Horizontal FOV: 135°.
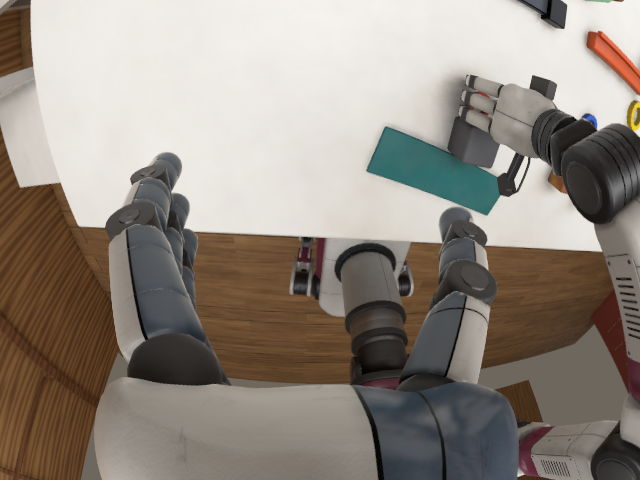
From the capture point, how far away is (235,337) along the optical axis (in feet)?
7.079

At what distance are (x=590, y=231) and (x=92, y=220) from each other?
1279 mm

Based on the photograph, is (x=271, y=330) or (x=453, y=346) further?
(x=271, y=330)

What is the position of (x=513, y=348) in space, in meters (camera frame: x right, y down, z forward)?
(2.475, 1.388, 2.675)

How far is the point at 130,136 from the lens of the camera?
1.170ft

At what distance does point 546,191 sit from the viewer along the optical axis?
43.1 centimetres

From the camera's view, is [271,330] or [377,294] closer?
[377,294]

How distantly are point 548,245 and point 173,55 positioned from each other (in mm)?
879

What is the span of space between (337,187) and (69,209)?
1.937 m

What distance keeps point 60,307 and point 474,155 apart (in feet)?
7.653

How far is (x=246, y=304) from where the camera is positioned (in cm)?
185.7

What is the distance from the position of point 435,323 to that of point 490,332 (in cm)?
295.7

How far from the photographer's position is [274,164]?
0.408 meters

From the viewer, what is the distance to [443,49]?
0.952ft

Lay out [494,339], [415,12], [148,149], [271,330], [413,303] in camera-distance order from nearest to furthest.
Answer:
[415,12]
[148,149]
[413,303]
[271,330]
[494,339]

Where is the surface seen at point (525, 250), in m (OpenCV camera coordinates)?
(1.497, 0.076, 1.590)

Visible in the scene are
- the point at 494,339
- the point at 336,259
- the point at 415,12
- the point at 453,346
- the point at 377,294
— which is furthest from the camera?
the point at 494,339

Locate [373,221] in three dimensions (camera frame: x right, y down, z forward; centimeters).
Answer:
(9.6, -3.3, 47.9)

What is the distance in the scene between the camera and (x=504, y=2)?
8.84 inches

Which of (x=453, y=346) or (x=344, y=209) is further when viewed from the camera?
(x=344, y=209)

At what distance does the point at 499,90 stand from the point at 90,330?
2.628 m

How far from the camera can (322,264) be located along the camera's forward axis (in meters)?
0.894

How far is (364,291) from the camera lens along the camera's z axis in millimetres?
676
